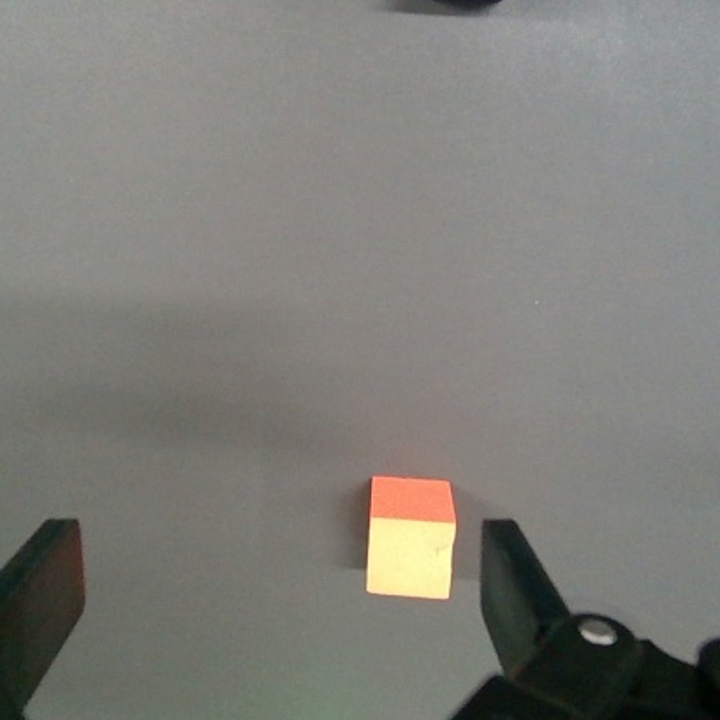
Operator: open gripper how much for the orange block in centimetres? Tell me briefly.
Robot: Measured across, the orange block comes to 6 cm.
Operator: The orange block: how long in centimetres? Tell me briefly.
Robot: Measured along its longest side, the orange block is about 8 cm.
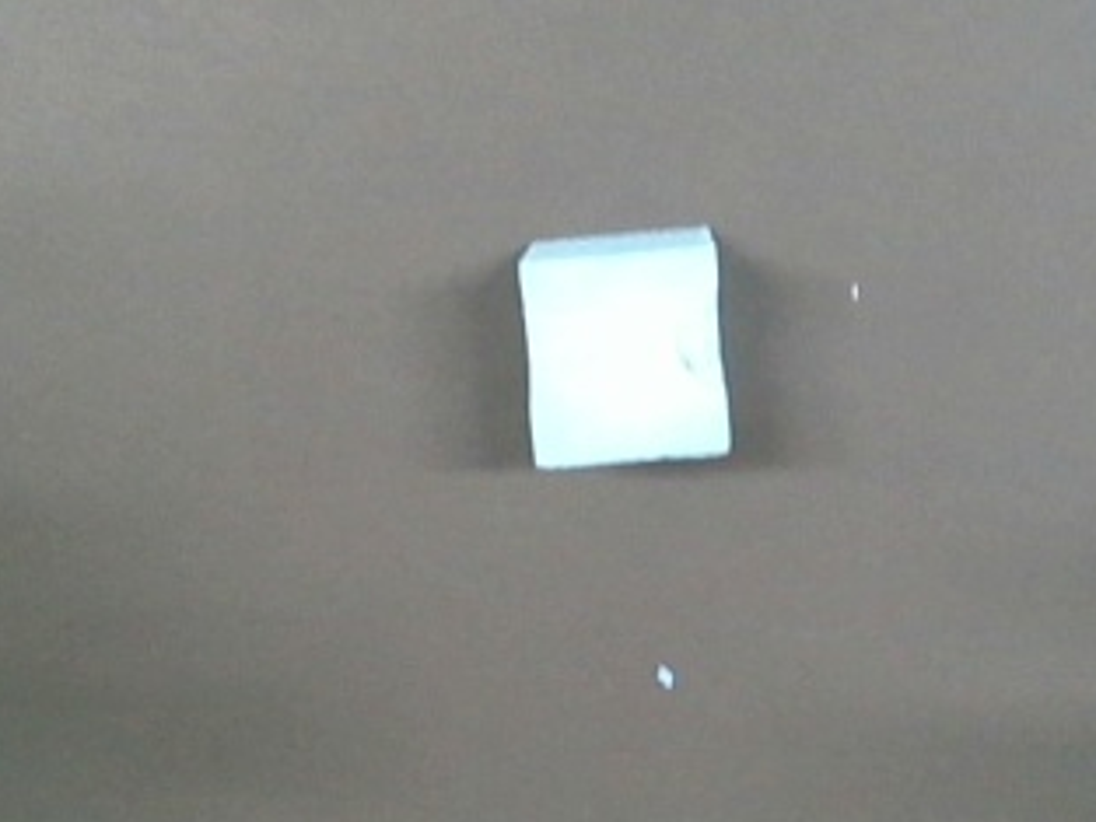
Operator: open gripper how much for the light blue block in centimetres? Tell me briefly.
Robot: Measured across, the light blue block comes to 5 cm.
